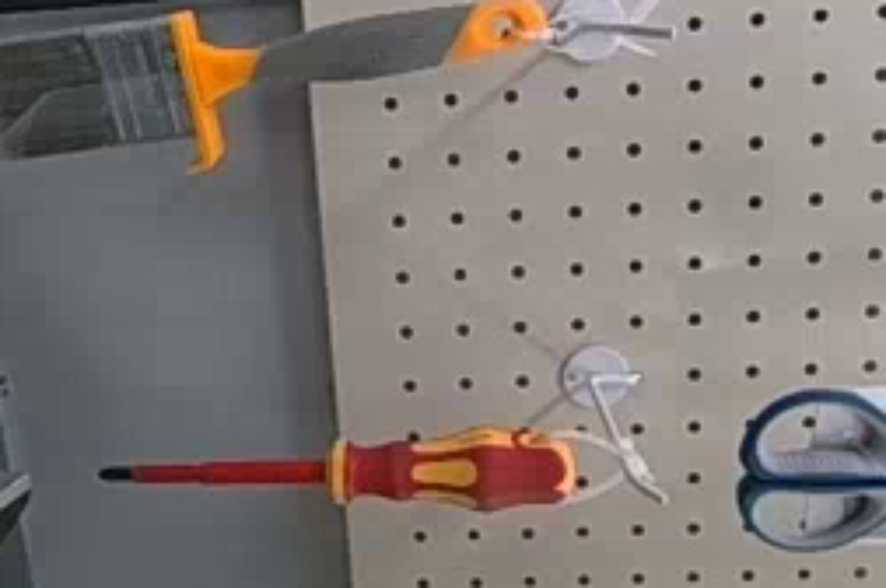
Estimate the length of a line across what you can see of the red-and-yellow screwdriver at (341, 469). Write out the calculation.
Actual size ≈ 19.7 cm
Edge pixels: (103, 469), (576, 469)
Size in the image = 576 − 103 = 473 px
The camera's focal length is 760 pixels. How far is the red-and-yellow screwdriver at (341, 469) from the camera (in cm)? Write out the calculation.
Depth = focal length × actual size ÷ size in the image = 760 × 19.7 ÷ 473 = 31.7 cm
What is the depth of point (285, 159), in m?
0.404
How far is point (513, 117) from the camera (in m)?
0.366
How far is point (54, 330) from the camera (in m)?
0.430
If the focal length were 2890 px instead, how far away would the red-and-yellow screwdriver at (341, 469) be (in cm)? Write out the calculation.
Depth = focal length × actual size ÷ size in the image = 2890 × 19.7 ÷ 473 = 120.4 cm
